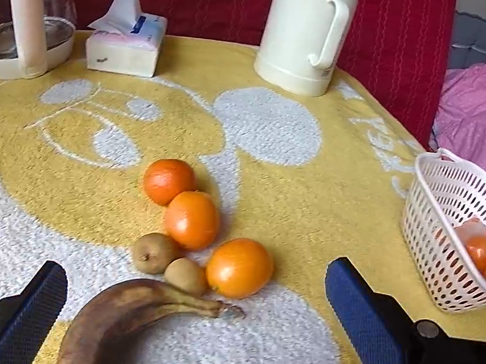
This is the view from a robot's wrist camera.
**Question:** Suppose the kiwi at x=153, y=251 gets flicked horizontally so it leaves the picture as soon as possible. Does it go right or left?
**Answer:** left

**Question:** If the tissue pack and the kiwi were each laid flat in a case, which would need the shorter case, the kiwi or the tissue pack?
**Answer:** the kiwi

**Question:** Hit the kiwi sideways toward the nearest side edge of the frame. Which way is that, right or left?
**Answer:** left

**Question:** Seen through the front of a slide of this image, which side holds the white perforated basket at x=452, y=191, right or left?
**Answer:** right

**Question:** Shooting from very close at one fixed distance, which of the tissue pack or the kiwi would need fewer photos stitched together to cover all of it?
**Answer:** the kiwi

